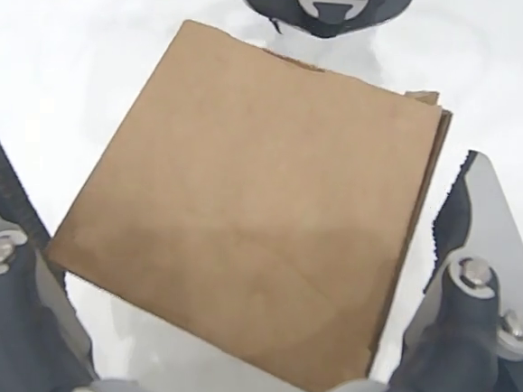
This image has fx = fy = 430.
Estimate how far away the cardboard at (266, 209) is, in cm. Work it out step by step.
Physical span ≈ 7.9 cm
Opposite edges: (102, 156), (404, 254)
Span in the image = √((404 − 102)² + (254 − 156)²) = 318 px
Distance from the camera = focal length × physical span ÷ span in the image = 430 × 7.9 ÷ 318 = 10.7 cm
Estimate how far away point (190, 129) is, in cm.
11.5
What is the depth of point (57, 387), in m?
0.064
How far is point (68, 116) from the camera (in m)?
0.212
